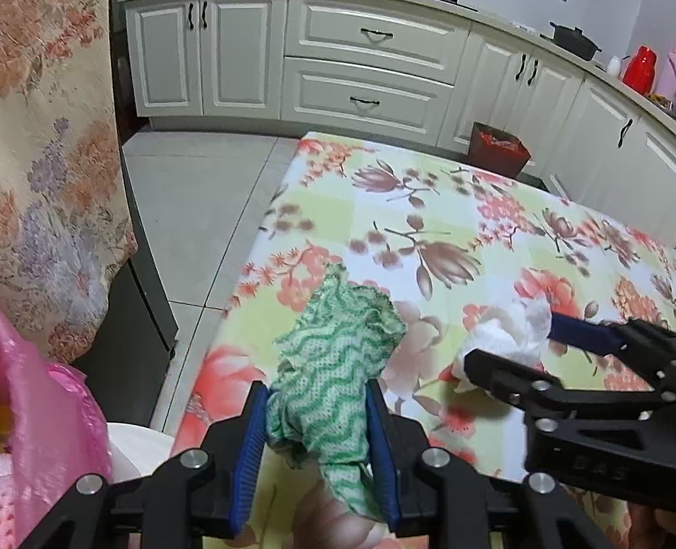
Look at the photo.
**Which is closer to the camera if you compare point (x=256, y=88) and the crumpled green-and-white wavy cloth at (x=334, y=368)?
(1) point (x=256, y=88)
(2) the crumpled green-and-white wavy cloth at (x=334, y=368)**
2

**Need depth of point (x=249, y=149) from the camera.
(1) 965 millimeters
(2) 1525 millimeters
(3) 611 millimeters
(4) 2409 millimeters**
2

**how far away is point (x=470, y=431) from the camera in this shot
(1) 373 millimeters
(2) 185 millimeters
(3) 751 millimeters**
2

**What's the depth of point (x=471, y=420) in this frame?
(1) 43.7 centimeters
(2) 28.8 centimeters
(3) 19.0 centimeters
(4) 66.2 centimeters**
3

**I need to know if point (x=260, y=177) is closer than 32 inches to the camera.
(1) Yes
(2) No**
2

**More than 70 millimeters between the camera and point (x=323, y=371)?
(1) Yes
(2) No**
1

